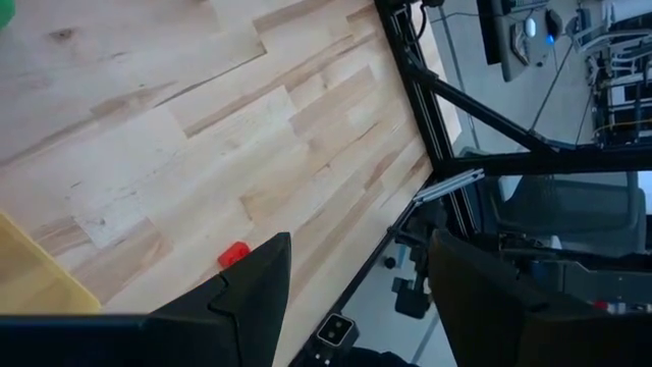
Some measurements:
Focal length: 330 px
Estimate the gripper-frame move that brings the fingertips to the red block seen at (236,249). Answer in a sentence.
Relative to the jaws and in their own frame, the red block seen at (236,249) is 11.9 centimeters to the left, 14.5 centimeters down and 24.0 centimeters forward.
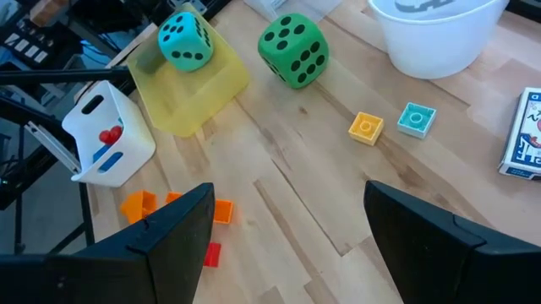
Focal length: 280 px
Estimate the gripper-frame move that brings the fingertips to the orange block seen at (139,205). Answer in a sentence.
Relative to the jaws and in their own frame, the orange block seen at (139,205) is 22.3 centimeters to the left, 18.8 centimeters down and 29.4 centimeters forward.
